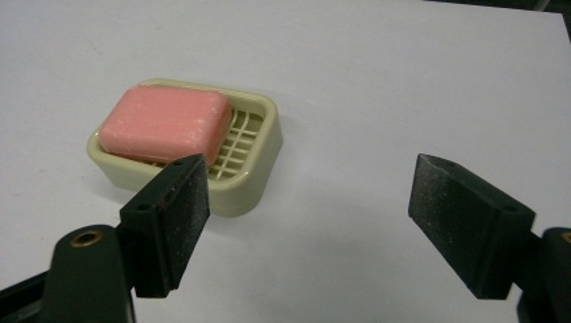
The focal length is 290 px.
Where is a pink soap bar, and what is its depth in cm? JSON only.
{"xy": [167, 123], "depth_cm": 18.7}
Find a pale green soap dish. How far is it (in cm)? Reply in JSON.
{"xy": [244, 178], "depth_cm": 17.5}
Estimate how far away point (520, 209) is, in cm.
6.6
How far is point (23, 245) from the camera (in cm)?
19.3
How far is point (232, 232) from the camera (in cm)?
18.8
